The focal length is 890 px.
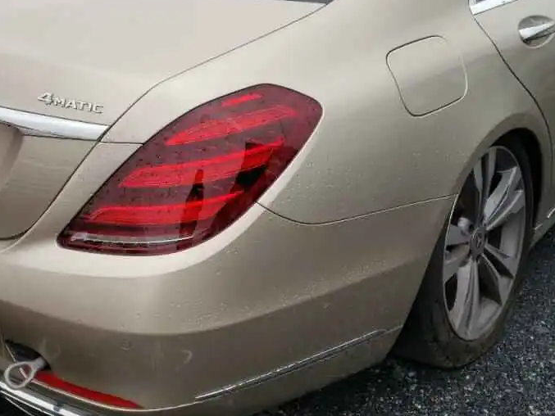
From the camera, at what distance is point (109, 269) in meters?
1.72

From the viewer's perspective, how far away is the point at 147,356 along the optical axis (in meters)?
1.73

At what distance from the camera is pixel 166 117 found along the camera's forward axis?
1.70 m

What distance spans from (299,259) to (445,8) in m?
0.86

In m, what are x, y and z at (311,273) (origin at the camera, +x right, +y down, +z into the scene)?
(0.07, 0.14, 1.89)

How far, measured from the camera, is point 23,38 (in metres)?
1.92

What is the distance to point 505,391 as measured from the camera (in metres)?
2.57

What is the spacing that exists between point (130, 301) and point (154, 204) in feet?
0.63

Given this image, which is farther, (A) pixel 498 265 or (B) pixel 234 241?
(A) pixel 498 265

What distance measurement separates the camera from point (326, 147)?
1.85m

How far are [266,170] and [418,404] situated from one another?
104 cm

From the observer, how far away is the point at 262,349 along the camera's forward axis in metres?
1.86

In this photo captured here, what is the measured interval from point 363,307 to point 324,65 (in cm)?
56

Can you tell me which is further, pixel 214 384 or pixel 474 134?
pixel 474 134

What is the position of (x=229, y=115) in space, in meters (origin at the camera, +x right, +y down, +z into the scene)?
(-0.10, -0.18, 1.75)

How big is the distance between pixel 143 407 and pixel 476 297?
122cm

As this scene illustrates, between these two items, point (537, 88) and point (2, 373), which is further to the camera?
point (537, 88)

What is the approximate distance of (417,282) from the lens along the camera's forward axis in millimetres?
2196

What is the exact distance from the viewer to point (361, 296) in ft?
6.67

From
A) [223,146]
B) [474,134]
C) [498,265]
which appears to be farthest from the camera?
[498,265]

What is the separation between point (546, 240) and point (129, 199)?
89.4 inches

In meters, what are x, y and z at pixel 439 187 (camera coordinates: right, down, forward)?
(0.39, -0.05, 2.15)

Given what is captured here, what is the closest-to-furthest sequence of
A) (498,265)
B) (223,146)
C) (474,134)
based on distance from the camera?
(223,146) → (474,134) → (498,265)
